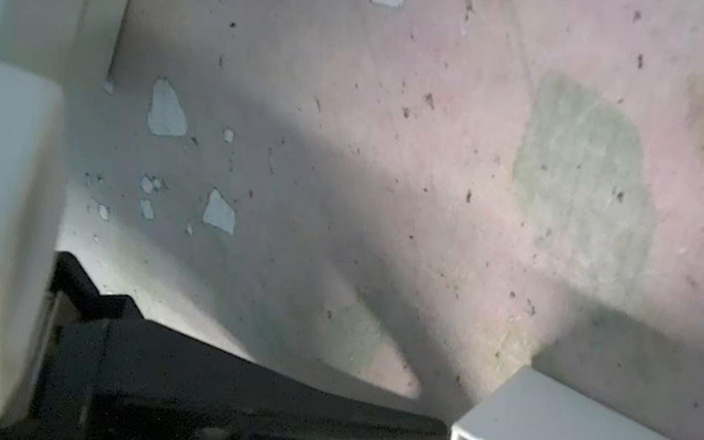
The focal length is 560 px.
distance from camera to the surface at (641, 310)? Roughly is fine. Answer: approximately 11 centimeters
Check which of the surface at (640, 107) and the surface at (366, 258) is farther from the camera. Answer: the surface at (366, 258)
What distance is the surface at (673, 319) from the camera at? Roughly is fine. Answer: approximately 10 centimeters
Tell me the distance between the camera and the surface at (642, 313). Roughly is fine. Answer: approximately 11 centimeters
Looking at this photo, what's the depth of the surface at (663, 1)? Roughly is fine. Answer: approximately 10 centimeters
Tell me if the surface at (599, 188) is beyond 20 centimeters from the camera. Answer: no
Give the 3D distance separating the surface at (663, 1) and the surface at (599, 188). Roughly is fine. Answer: approximately 3 centimeters
